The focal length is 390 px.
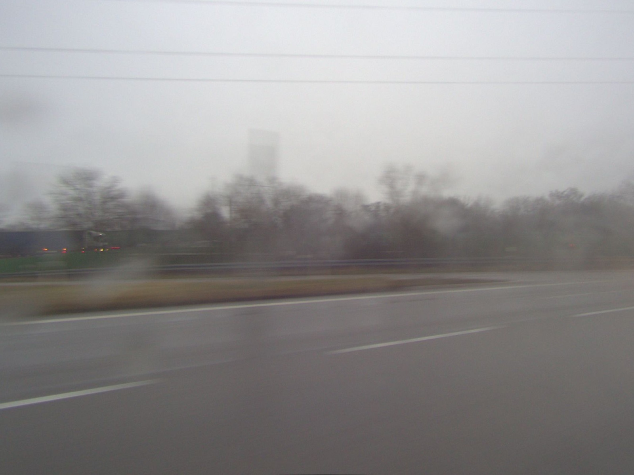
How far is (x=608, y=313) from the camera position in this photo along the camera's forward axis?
810cm

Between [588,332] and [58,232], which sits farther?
[58,232]

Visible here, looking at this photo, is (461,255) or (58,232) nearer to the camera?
(461,255)

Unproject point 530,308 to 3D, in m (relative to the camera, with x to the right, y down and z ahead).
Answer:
(4.78, 1.52, 8.61)

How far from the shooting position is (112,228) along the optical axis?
108 feet

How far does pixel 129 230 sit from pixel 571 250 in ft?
99.4

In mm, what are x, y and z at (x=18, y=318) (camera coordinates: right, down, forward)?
(-5517, 1450, 7357)

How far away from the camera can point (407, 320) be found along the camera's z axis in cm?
721

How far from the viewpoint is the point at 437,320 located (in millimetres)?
7246

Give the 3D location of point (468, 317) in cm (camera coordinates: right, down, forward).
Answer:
(296, 150, 752)

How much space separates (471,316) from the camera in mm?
7588

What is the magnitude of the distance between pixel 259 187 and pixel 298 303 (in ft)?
17.9

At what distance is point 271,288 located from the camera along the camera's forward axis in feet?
35.0

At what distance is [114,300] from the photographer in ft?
28.3

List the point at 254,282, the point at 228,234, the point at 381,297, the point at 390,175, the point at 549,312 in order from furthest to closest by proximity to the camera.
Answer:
1. the point at 390,175
2. the point at 228,234
3. the point at 254,282
4. the point at 381,297
5. the point at 549,312

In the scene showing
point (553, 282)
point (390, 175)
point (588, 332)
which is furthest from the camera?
point (390, 175)

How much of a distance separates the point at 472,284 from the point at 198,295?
852 centimetres

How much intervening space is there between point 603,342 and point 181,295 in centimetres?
835

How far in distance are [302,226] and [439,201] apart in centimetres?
1804

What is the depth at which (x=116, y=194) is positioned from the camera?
32803mm

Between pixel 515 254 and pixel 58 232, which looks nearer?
pixel 515 254

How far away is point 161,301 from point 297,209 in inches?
724

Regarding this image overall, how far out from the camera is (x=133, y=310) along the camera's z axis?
827 cm
